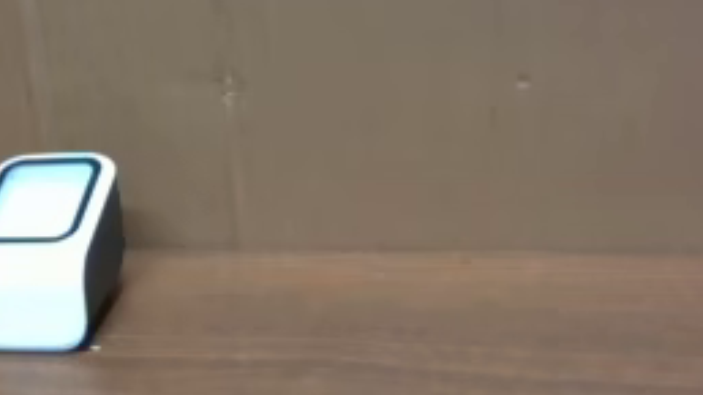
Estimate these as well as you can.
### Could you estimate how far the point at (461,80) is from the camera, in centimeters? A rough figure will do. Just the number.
59

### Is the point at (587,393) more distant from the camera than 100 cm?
No

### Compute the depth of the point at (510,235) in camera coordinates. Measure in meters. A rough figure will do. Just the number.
0.62

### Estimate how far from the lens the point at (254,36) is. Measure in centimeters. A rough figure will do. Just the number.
60

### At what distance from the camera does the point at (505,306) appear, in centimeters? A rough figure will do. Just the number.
55

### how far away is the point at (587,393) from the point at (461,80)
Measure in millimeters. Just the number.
222

